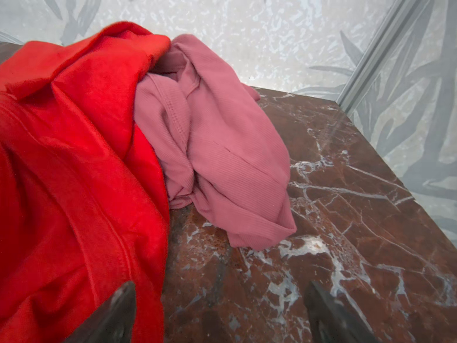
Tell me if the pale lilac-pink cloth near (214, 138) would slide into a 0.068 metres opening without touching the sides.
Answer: nope
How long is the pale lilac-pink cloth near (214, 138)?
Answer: 0.220 metres
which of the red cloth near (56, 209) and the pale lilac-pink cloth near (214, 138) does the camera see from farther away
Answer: the pale lilac-pink cloth
